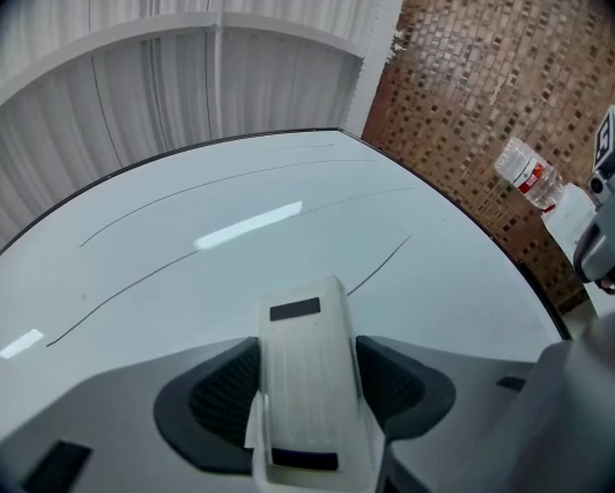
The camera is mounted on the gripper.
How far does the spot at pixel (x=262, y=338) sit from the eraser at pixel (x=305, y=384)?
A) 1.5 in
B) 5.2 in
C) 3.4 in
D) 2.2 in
A) 1.5 in
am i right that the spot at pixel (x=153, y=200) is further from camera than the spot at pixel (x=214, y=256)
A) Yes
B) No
A) Yes
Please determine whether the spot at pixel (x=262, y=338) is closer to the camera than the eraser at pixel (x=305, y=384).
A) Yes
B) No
B) No
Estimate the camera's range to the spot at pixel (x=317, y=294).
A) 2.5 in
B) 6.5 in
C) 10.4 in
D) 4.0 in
D) 4.0 in
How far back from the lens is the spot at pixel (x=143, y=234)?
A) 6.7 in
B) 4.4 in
A) 6.7 in
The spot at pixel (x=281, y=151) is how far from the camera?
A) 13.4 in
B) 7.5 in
A) 13.4 in
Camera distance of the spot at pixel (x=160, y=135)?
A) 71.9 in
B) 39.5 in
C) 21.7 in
B) 39.5 in
